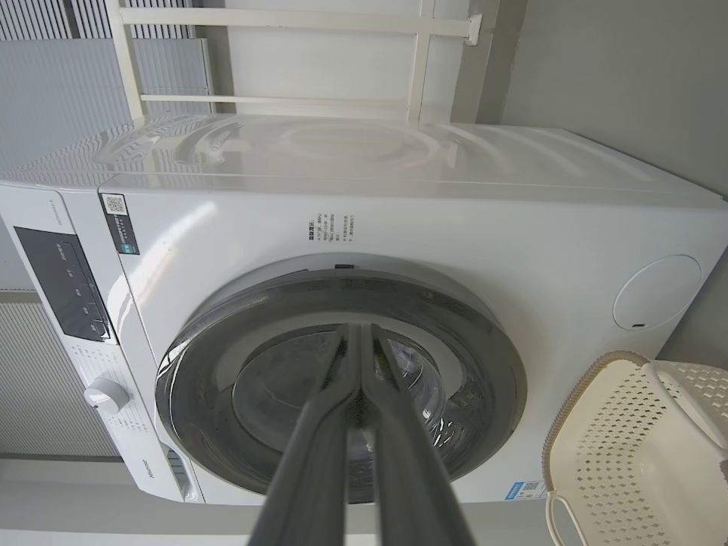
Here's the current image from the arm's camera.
### Which one is closer to the lens, pixel (612, 77) or the control knob at (107, 393), in this image?
control knob at (107, 393)

### How far off is pixel (49, 408) from whoever took this picture, in mm? Leave out the unit.
1539

### Need the closer of pixel (262, 205) and pixel (665, 416) to the camera.
pixel (262, 205)

### Pick the farther one: pixel (92, 434) or pixel (150, 243).
pixel (92, 434)

### What is the distance between the camera and pixel (493, 387), in mm? Leave out the unit.
426

